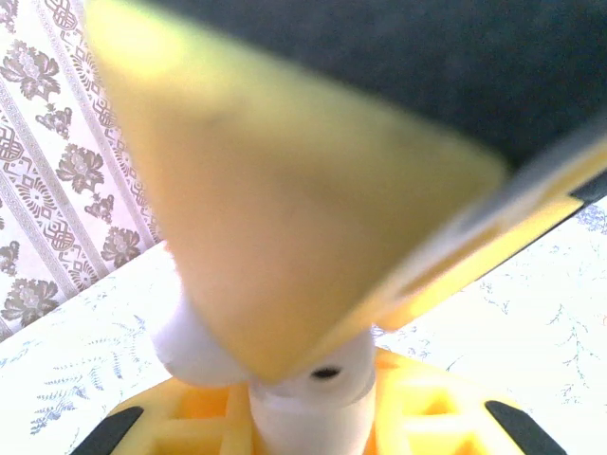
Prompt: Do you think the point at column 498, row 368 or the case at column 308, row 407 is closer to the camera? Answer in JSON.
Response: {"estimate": "case at column 308, row 407"}

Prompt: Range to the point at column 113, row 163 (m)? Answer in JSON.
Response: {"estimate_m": 0.573}

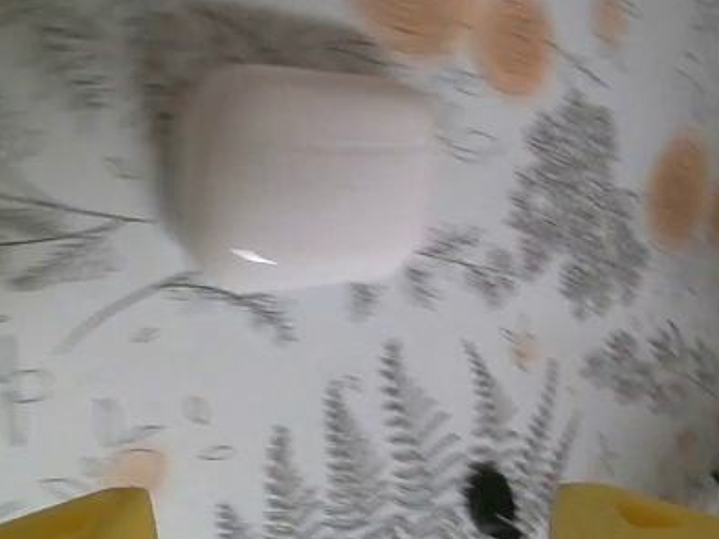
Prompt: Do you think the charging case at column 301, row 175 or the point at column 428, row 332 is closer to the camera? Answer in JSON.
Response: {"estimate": "charging case at column 301, row 175"}

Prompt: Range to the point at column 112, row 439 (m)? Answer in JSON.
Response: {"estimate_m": 0.144}

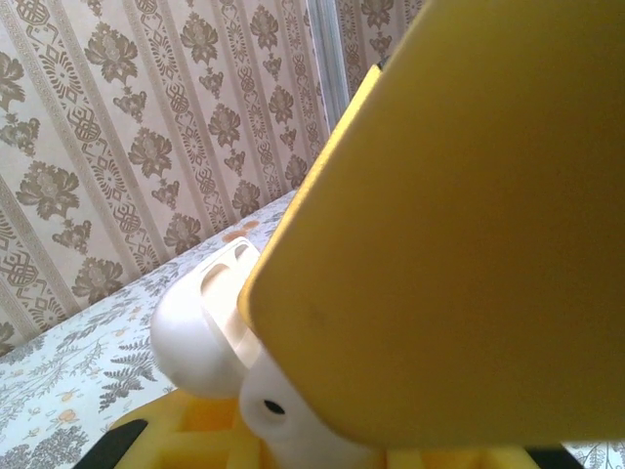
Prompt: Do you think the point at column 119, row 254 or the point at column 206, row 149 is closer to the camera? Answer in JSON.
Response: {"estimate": "point at column 119, row 254"}

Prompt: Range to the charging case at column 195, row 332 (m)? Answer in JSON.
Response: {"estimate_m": 0.050}

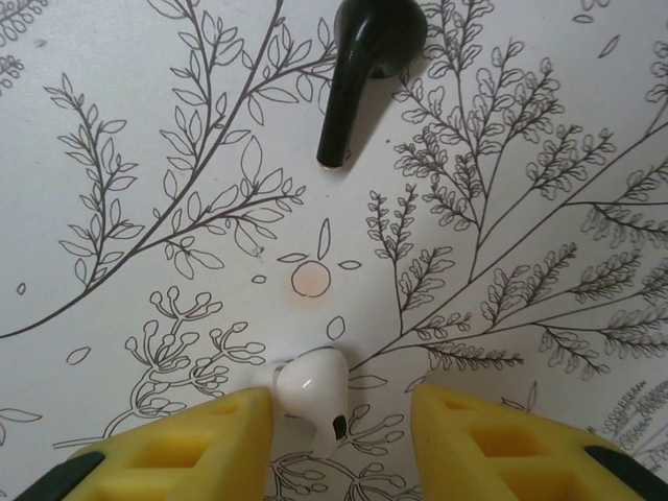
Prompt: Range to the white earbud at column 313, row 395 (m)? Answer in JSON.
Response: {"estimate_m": 0.091}

